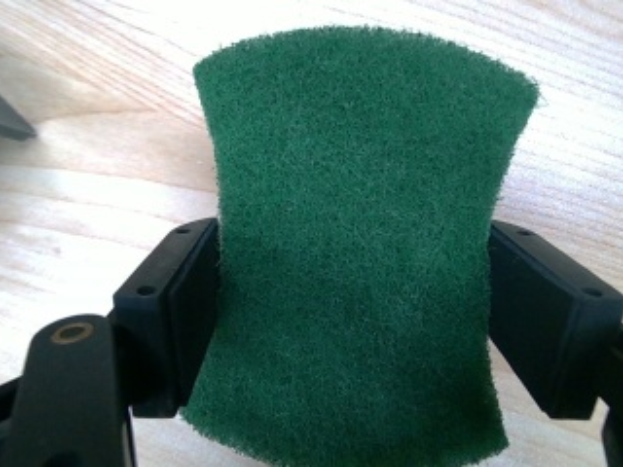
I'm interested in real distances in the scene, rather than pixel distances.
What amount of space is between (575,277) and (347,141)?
1.86 inches

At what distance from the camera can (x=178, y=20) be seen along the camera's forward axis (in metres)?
0.137

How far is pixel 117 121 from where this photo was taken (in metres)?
0.139

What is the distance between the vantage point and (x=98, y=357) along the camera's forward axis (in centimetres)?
6.0

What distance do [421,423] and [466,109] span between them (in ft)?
0.208

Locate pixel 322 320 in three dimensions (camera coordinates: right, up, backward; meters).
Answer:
(0.002, -0.018, -0.086)

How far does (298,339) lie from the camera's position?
8.7 cm

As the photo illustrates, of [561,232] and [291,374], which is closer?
[291,374]

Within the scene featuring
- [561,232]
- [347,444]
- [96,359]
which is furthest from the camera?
[561,232]

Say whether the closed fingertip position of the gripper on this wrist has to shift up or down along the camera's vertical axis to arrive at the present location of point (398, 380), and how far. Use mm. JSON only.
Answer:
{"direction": "down", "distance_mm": 23}

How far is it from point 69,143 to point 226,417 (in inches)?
4.14

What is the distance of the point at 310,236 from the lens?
0.084 meters

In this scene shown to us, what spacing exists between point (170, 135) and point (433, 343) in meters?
0.104

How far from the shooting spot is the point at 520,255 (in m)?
0.081

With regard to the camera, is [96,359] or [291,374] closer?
[96,359]

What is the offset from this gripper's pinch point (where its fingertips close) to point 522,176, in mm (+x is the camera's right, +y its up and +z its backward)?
(58, 25, -22)

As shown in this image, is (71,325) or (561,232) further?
(561,232)

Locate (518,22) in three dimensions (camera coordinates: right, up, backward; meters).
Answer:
(0.066, 0.067, -0.133)

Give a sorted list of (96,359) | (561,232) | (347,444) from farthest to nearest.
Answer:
(561,232) → (347,444) → (96,359)

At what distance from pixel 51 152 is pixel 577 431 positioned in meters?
0.195

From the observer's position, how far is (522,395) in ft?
0.447

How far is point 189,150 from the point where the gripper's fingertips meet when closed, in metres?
0.064

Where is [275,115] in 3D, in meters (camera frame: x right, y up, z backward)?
(-0.007, 0.023, -0.083)

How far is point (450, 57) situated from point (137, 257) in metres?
0.111

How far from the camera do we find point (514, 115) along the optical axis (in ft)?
0.279

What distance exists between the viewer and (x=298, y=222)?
8.4 centimetres

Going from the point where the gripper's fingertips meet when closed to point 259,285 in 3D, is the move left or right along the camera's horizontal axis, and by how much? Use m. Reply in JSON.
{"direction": "left", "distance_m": 0.020}
